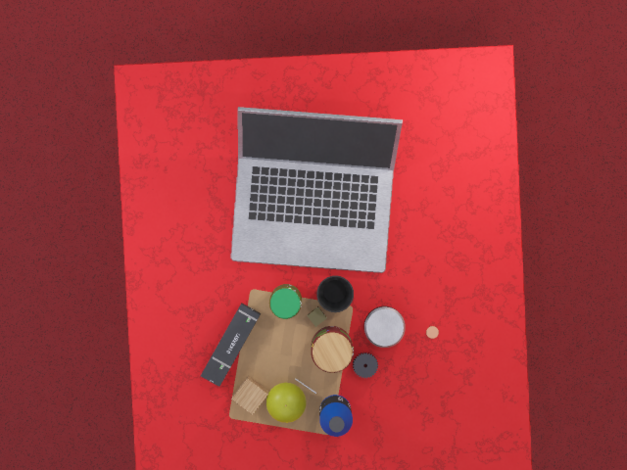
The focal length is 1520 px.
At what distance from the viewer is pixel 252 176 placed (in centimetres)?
316.3

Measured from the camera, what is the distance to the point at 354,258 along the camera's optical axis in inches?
124.81

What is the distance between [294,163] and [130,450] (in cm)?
109.1

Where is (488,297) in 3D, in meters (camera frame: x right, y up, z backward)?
(0.367, -0.130, -3.185)

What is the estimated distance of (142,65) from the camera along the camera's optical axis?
3.167 metres

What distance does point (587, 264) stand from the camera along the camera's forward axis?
3.865 meters

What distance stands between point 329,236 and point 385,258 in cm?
12.5

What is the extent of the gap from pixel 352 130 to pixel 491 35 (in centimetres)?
94.8

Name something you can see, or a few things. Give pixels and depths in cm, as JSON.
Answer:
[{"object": "laptop", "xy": [313, 189], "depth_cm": 316.5}, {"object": "jar", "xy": [285, 302], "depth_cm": 307.6}]

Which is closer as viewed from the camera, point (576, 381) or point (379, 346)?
point (379, 346)

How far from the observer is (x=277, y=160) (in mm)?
3158

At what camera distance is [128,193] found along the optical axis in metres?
3.177

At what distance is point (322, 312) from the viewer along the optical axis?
10.383 feet

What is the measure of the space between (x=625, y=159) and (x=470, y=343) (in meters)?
0.913

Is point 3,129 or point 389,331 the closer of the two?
point 389,331

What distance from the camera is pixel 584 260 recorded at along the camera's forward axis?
12.679 feet

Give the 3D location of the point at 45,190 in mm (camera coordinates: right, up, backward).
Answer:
(-680, 113, -3857)
